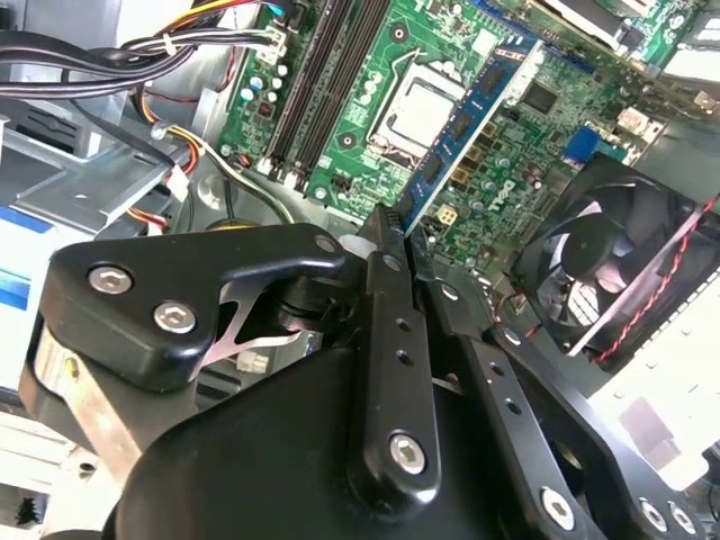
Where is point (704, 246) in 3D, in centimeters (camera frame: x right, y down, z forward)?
(15.4, -0.9, 19.6)

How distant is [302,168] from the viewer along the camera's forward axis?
31.3 centimetres

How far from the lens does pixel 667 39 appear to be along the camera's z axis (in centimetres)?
28.3

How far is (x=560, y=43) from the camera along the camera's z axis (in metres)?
0.254

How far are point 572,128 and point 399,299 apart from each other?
0.265 meters

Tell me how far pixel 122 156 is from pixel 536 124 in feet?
0.866

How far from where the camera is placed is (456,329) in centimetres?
11.0

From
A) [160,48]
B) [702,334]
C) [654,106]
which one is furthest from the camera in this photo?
[654,106]

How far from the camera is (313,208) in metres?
0.343

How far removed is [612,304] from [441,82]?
0.560 feet

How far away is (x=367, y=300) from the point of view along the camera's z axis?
103mm

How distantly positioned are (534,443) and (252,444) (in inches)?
1.92

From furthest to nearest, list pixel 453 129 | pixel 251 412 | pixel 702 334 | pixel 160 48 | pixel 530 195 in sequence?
pixel 530 195 > pixel 160 48 > pixel 702 334 > pixel 453 129 > pixel 251 412

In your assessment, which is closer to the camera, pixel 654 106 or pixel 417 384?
pixel 417 384

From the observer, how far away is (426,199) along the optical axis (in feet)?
0.517

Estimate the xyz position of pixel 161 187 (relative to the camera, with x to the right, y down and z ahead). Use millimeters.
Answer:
(-144, -58, 324)

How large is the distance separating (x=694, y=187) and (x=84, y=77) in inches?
12.62

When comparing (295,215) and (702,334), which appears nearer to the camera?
(702,334)

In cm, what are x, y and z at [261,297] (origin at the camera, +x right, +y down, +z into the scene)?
(-2.4, 0.8, 11.2)

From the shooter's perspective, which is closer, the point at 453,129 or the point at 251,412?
the point at 251,412

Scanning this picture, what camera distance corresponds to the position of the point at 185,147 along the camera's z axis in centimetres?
28.8

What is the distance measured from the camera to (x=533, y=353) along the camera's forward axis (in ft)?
0.383

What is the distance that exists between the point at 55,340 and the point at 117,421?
19 millimetres
